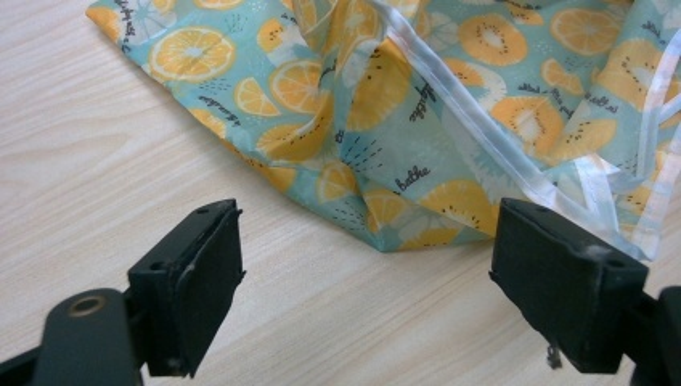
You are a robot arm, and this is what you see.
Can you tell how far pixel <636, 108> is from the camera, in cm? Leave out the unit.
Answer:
16.4
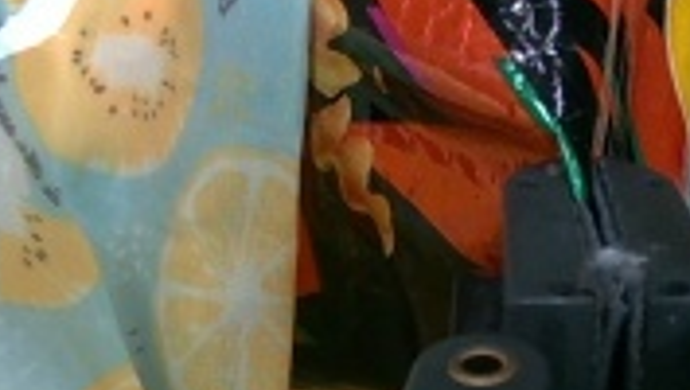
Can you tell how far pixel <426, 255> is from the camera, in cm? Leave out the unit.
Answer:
14.0
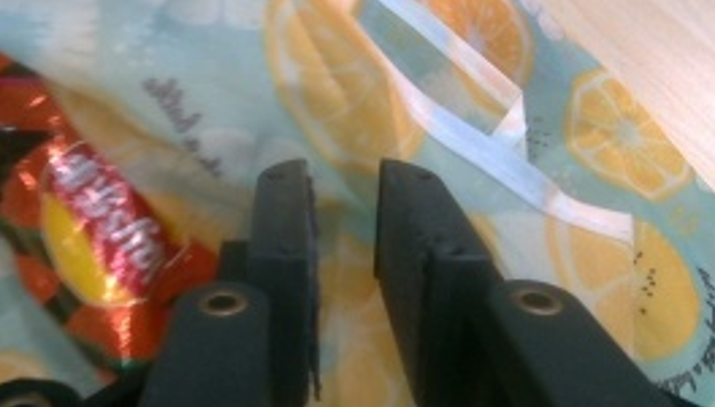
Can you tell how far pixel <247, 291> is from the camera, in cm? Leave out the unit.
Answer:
7.2
